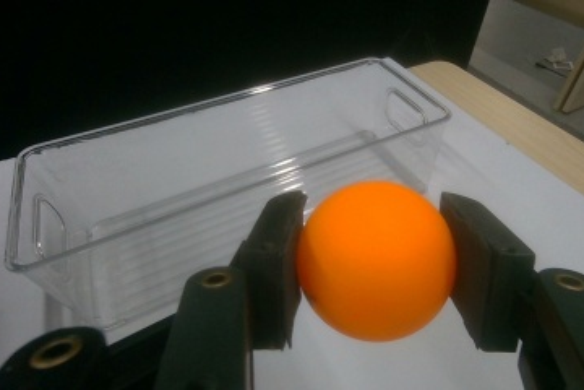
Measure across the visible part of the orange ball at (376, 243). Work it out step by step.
Real size ~ 3.6 cm
Edge pixels: (376, 182), (376, 340)
Size in the image = 340 - 182 = 158 px
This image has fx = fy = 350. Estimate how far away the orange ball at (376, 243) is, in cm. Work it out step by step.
Distance from the camera = focal length * real size / size in the image = 350 * 3.6 / 158 = 8.0 cm
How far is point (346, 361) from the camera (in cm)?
19.9
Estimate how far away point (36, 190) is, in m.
0.207
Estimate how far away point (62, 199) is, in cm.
23.1
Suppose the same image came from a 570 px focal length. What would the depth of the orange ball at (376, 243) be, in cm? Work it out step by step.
Distance from the camera = focal length * real size / size in the image = 570 * 3.6 / 158 = 13.0 cm
